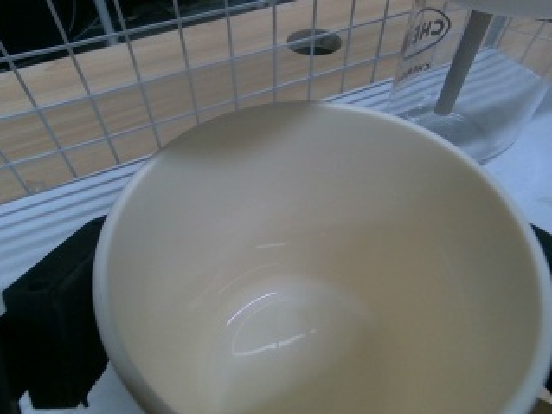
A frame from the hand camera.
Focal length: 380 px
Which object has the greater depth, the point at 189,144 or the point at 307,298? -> point at 307,298
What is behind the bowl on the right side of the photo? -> A clear, see-through container with dark lettering is behind the bowl on the right.
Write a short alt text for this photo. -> An empty cream bowl near a clear container and a white wire grid.
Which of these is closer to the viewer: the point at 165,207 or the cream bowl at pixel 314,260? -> point at 165,207
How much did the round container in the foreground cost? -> Can't tell from the photo.
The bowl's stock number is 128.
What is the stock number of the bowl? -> The bowl's stock number is 128.
